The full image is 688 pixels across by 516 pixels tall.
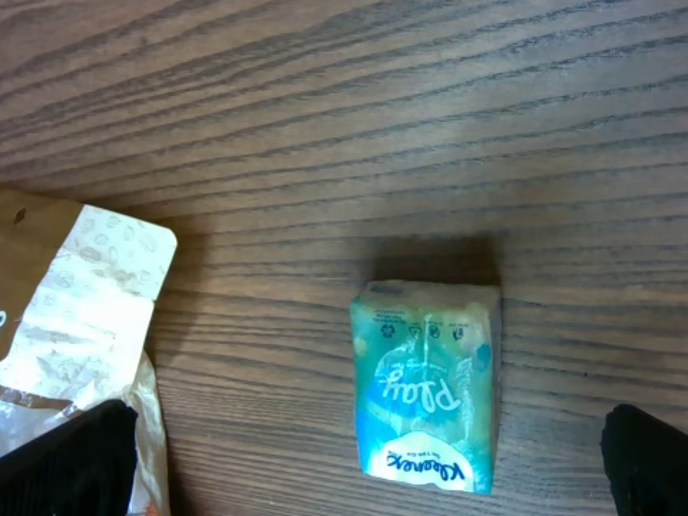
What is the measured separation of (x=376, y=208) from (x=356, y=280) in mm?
31

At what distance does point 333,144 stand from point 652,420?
139 mm

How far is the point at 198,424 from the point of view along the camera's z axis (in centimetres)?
23.7

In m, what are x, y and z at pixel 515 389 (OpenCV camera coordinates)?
(0.068, 0.052, 0.179)

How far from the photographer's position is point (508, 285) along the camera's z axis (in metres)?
0.171

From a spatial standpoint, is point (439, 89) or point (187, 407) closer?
point (439, 89)

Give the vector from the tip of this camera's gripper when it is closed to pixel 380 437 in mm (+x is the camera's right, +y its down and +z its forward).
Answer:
(5, 26, 60)

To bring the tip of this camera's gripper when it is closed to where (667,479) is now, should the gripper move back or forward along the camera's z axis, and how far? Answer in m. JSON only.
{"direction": "back", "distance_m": 0.023}

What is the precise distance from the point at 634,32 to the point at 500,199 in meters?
0.067

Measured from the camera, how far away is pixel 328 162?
18.4 cm

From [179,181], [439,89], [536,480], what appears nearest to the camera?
[439,89]

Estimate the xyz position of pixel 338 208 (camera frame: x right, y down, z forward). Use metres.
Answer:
(-0.001, -0.020, 0.186)

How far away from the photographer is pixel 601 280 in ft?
0.522

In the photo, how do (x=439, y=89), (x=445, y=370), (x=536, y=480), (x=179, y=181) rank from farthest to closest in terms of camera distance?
(x=179, y=181), (x=536, y=480), (x=439, y=89), (x=445, y=370)

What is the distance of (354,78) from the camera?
0.173m

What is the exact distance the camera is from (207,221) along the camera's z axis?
0.682 ft

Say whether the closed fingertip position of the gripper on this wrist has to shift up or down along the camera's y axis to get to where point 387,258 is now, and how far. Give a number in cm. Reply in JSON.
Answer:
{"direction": "up", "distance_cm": 3.4}

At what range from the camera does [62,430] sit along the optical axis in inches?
3.17

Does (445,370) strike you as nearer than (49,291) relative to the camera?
Yes

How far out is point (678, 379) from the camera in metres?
0.157

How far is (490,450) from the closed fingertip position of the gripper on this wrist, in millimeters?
74

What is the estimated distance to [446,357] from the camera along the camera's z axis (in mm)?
142

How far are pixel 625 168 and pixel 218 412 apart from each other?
0.205 meters

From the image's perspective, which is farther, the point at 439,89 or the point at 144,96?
the point at 144,96

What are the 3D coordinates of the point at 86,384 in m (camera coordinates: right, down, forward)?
(-0.102, 0.051, 0.194)

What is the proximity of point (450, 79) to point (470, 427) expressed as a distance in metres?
0.118

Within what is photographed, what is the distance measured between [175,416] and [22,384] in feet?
0.247
